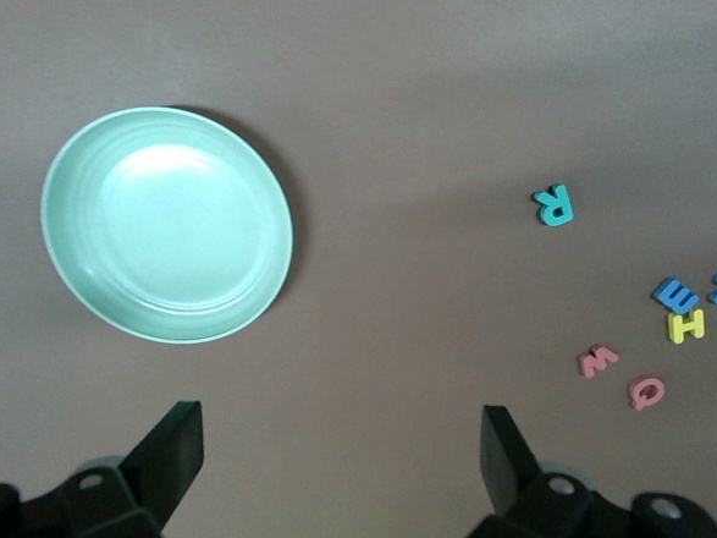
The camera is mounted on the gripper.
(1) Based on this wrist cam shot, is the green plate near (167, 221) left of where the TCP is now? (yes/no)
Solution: yes
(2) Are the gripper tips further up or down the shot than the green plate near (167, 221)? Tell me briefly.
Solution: The gripper tips are further down in the shot.
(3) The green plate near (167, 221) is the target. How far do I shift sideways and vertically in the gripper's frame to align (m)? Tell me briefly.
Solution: Shift 0.164 meters to the left and 0.065 meters up.
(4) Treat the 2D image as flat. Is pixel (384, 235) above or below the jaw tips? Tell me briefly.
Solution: Pixel (384, 235) appears above the jaw tips in the 2D image.
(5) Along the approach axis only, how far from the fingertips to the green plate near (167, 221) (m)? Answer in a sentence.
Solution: The approach-axis offset between the TCP and the green plate near (167, 221) is 0.242 meters.
